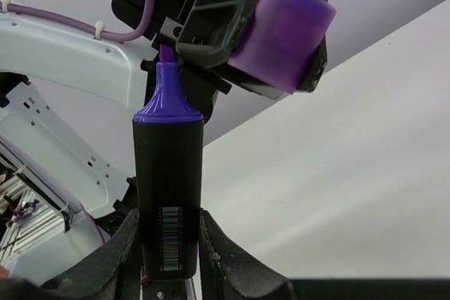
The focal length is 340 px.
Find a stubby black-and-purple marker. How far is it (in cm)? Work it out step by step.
Position in the image: (169, 189)
Edges: (135, 164), (201, 161)
Size in pixels = √((201 - 135)² + (164 - 161)²) = 66 px
True size ≈ 2.6 cm
Depth = focal length · true size / size in pixels = 340 · 2.6 / 66 = 13.4 cm
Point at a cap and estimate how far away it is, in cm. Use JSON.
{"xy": [285, 34], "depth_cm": 11.1}
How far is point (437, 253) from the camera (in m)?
0.34
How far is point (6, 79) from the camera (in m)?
0.37
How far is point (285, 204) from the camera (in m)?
0.50
